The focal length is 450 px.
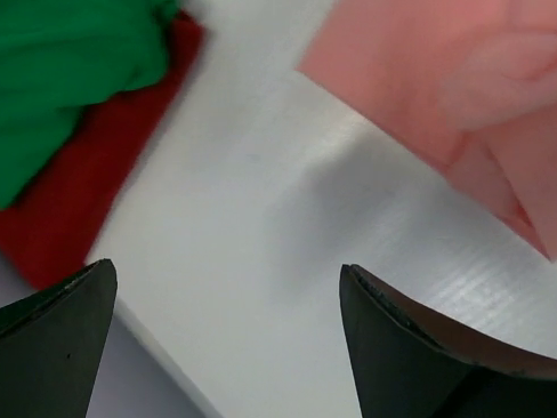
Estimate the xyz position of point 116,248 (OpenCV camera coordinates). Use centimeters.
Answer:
(-11.9, 2.9, 32.1)

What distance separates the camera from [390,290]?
11.8 centimetres

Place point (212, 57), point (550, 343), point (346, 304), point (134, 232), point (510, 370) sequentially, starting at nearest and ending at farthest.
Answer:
point (510, 370) < point (346, 304) < point (550, 343) < point (212, 57) < point (134, 232)

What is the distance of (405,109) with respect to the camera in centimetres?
23.3

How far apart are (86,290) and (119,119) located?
16.8 centimetres

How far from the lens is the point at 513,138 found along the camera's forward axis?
20.7cm

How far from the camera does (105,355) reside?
1.076 ft

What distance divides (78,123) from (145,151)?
4.8cm

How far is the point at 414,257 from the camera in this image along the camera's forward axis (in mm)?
252

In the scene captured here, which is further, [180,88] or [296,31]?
[180,88]

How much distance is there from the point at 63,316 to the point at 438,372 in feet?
0.275

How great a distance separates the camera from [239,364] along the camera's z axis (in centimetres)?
30.4

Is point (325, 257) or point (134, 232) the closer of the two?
point (325, 257)

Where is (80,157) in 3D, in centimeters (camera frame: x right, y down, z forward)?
(-12.6, -3.3, 27.5)

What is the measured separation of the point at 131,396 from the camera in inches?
12.65

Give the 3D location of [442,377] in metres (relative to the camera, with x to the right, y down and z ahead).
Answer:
(0.027, 0.028, 0.076)

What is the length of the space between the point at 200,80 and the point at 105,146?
72 millimetres

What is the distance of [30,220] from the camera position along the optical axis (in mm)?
303

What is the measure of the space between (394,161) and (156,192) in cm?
15.5

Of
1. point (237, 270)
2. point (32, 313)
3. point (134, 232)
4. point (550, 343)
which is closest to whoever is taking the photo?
point (32, 313)

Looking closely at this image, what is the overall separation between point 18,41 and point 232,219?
0.509ft

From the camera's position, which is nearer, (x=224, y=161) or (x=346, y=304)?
(x=346, y=304)

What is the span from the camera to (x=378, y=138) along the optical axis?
0.247 metres
